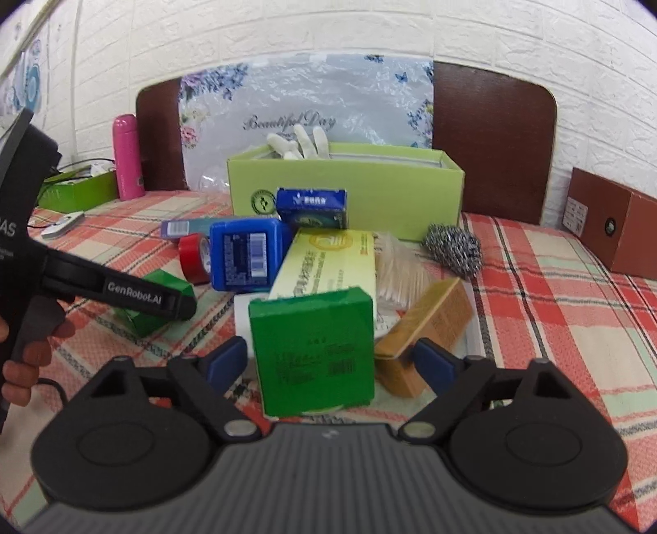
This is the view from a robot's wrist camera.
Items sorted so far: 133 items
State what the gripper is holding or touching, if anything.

The gripper's jaws are open near a pile of items, and it doesn't appear to be holding anything.

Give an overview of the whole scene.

A table with a red, white and green plaid cloth holds a cluster of small boxes, a blue container, a roll of red tape and a metal scouring pad. Behind them are a lime green box with white gloves sticking out, a pink bottle and a brown box, in front of dark chair backs and a white brick-patterned wall. A black gripper fills the foreground, and a hand holds another black device at the left.

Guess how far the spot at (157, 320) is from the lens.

0.203 meters

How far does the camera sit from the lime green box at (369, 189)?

0.323 meters

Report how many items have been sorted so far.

133 items

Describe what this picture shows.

A black gripper reaches toward a pile of small boxes and household items on a plaid-covered table, with a green box behind them.

